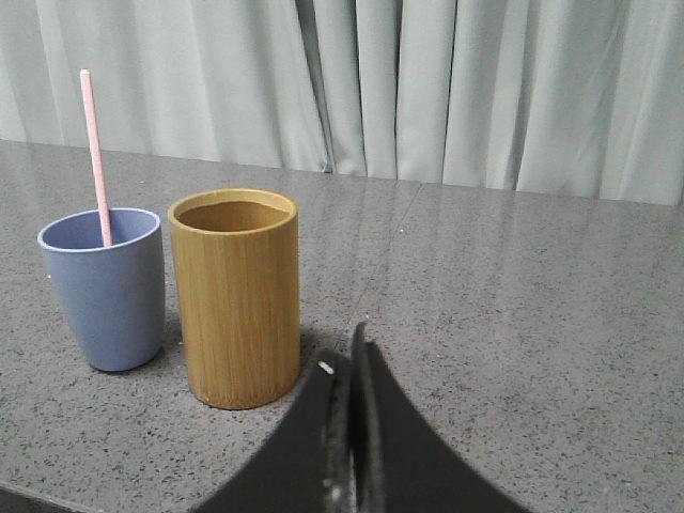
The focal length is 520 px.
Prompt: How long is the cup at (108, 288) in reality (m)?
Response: 0.119 metres

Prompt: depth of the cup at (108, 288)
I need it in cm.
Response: 35.2 centimetres

